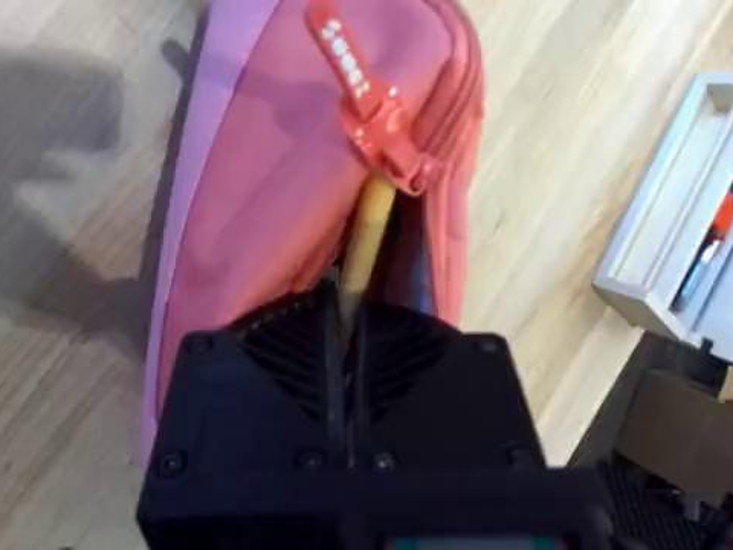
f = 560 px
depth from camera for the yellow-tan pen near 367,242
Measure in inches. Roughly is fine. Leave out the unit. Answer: 7
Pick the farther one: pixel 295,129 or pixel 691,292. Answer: pixel 691,292
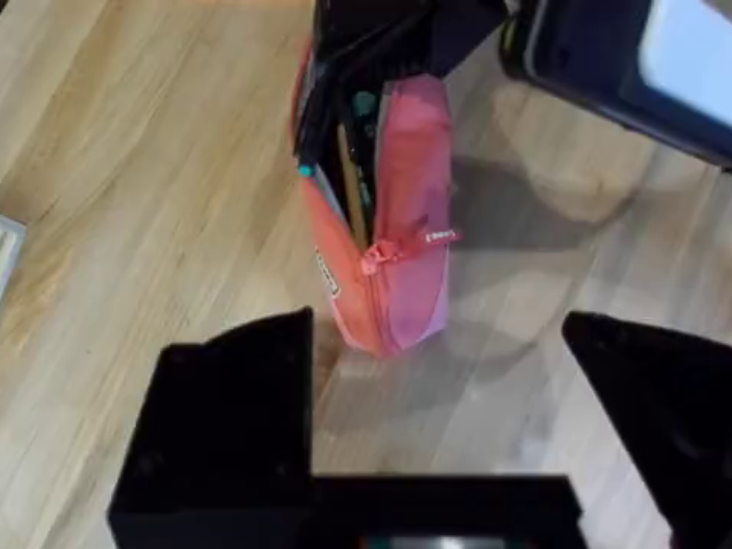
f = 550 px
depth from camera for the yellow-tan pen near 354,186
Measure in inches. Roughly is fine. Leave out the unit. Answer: 16
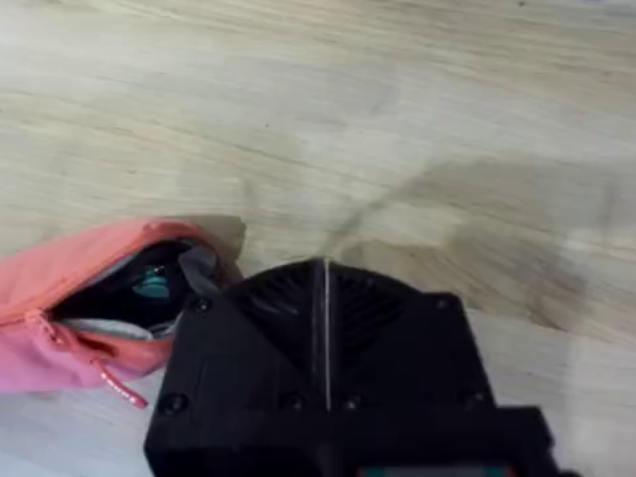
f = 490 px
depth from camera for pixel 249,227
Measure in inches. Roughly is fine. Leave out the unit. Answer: 12
